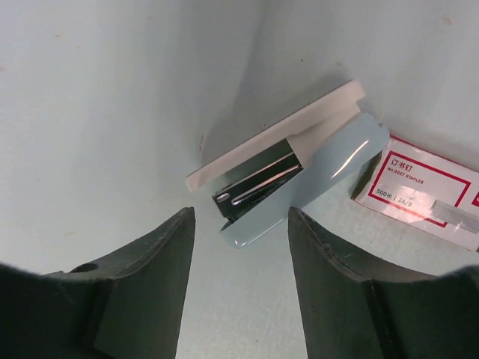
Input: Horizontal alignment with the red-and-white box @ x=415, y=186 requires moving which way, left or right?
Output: right
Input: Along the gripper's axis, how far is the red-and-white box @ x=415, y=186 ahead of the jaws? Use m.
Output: approximately 0.017 metres
